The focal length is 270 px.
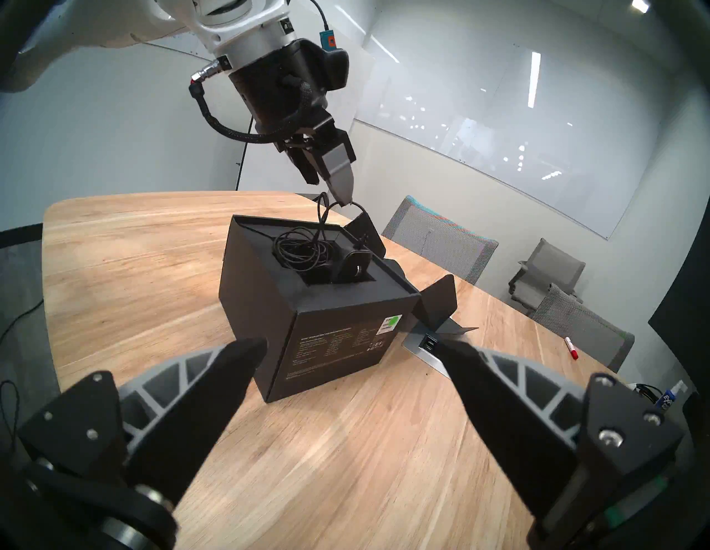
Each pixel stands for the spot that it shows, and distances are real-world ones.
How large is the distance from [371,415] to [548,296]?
0.94 meters

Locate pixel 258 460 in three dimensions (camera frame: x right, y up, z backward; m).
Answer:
(-0.099, -0.207, -0.262)

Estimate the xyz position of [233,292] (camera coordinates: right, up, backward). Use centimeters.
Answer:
(-17.7, -3.7, -39.6)

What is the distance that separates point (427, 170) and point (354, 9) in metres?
1.78

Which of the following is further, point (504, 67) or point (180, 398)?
point (504, 67)

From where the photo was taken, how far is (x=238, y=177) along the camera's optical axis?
6.963 feet

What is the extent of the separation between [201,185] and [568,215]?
10.236 ft

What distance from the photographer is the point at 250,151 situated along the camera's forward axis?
6.671ft

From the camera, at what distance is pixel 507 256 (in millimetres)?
2430

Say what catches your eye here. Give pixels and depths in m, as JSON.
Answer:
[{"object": "wooden table", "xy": [153, 269], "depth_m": 0.448}, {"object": "open box", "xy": [331, 345], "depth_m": 0.346}, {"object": "mouse", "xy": [352, 266], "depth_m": 0.366}]

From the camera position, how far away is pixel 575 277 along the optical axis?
208.0cm

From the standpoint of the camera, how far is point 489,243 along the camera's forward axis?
3.432 feet

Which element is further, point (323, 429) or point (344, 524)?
point (323, 429)

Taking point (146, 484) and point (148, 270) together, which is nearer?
point (146, 484)

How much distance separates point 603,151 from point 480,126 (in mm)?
1095

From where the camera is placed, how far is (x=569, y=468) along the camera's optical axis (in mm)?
45

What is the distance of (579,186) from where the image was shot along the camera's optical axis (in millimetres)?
2014

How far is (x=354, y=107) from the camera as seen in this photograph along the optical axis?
8.795 ft
